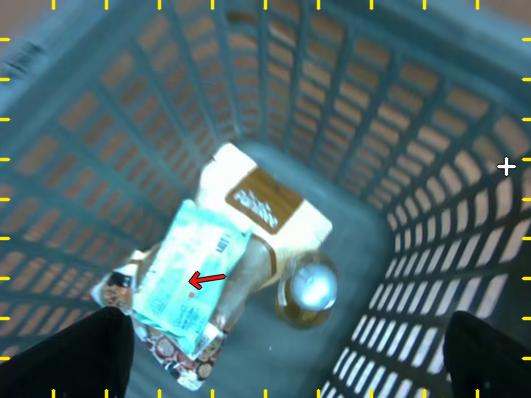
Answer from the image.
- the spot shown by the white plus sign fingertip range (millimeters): 203
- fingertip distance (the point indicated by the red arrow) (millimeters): 264
